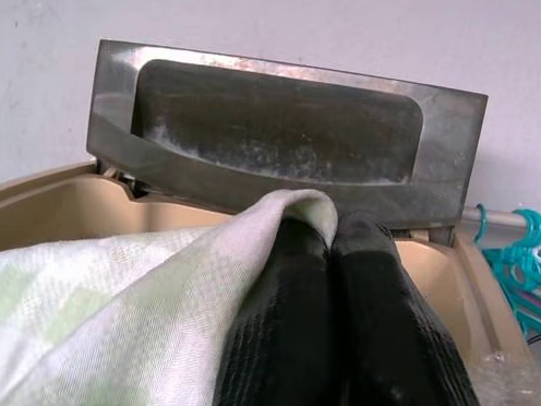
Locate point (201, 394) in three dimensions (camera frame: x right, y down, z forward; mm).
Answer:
(-9, 26, 61)

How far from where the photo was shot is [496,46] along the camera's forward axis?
57.4cm

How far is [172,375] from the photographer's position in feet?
0.209

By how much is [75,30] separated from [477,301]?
0.681 meters

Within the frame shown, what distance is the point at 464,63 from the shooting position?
587mm

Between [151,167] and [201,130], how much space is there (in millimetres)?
74

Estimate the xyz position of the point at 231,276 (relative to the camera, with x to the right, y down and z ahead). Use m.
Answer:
(-0.006, 0.011, 0.069)

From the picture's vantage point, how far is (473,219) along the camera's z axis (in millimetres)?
511

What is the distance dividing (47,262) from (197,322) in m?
0.050

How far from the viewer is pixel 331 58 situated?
628mm

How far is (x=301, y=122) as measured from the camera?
0.490 meters

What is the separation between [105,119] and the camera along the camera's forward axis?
53.6cm

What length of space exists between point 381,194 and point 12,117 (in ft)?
2.118

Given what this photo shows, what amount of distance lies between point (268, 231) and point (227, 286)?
1.3cm

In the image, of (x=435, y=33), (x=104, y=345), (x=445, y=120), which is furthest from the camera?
(x=435, y=33)

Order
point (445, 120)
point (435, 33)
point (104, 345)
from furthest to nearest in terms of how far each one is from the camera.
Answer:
point (435, 33), point (445, 120), point (104, 345)

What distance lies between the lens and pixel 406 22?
0.596m

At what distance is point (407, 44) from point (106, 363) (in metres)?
0.621

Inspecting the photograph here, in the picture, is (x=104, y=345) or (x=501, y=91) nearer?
(x=104, y=345)

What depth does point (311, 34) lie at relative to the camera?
627 mm

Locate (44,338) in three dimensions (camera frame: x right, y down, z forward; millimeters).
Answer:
(-45, 27, 89)

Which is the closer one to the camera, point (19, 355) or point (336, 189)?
point (19, 355)

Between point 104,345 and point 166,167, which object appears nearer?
point 104,345
